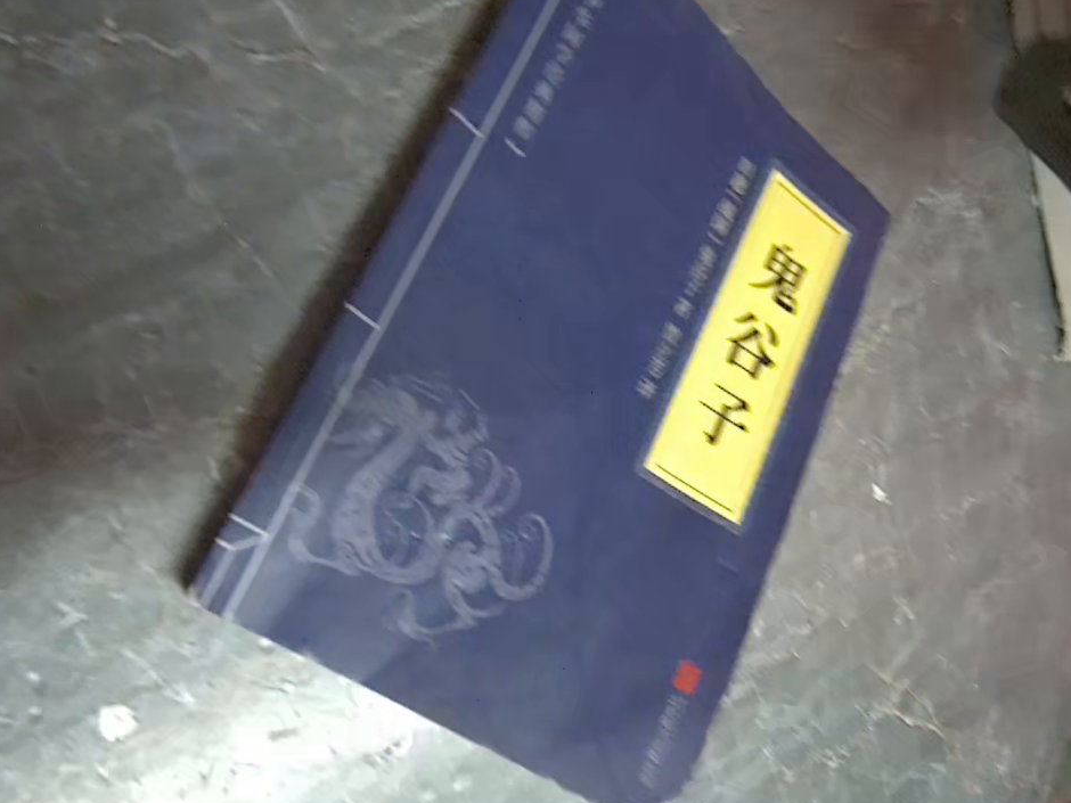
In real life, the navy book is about 18.6 cm long.
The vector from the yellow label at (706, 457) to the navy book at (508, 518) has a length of 6.1 cm.
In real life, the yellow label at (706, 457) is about 9.1 cm long.
